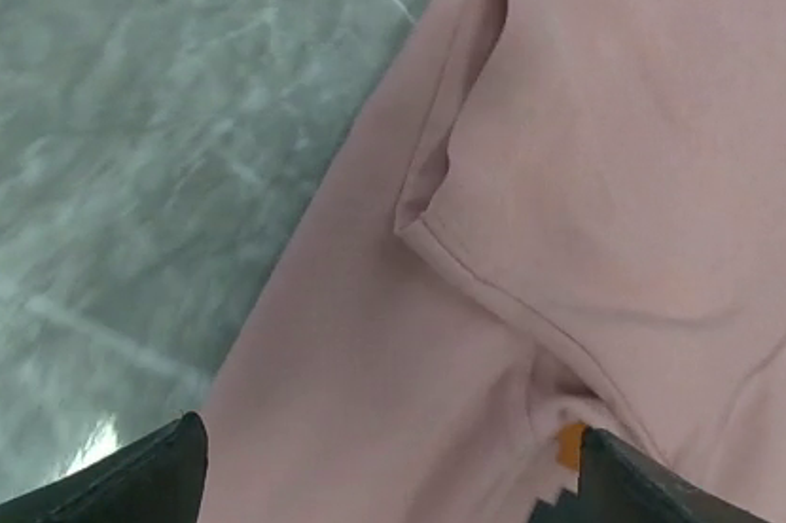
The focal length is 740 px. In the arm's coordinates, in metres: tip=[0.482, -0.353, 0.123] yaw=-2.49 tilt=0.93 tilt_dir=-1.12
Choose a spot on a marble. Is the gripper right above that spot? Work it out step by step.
Marble: at (88, 97)
Where the gripper would land: (329, 413)
Error right in the picture ≈ -0.074 m
Error up in the picture ≈ 0.093 m
Picture right, in the arm's axes = (cos(yaw), sin(yaw)) = (cos(-2.49), sin(-2.49)) = (-0.795, -0.606)
Picture up, in the arm's axes = (-sin(yaw), cos(yaw)) = (0.606, -0.795)
Move = error right × picture right + error up × picture up = -0.074 × (-0.795, -0.606) + 0.093 × (0.606, -0.795) = (0.115, -0.029) m
Goal = tip + move = (0.482, -0.353) + (0.115, -0.029) = (0.597, -0.382) m
Length of the move = √(0.115² + (-0.029)²) = 0.119 m
Lined up (within 0.02 m)? 0.119 ≥ 0.02, so no
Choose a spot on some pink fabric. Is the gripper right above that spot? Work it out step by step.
Pink fabric: at (677, 179)
Where the gripper would land: (329, 413)
Error right in the picture ≈ 0.120 m
Error up in the picture ≈ 0.083 m
Picture right, in the arm's axes = (cos(yaw), sin(yaw)) = (cos(-2.49), sin(-2.49)) = (-0.795, -0.606)
Picture up, in the arm's axes = (-sin(yaw), cos(yaw)) = (0.606, -0.795)
Move = error right × picture right + error up × picture up = 0.120 × (-0.795, -0.606) + 0.083 × (0.606, -0.795) = (-0.045, -0.139) m
Goal = tip + move = (0.482, -0.353) + (-0.045, -0.139) = (0.437, -0.492) m
Length of the move = √((-0.045)² + (-0.139)²) = 0.146 m
Lined up (within 0.02 m)? 0.146 ≥ 0.02, so no
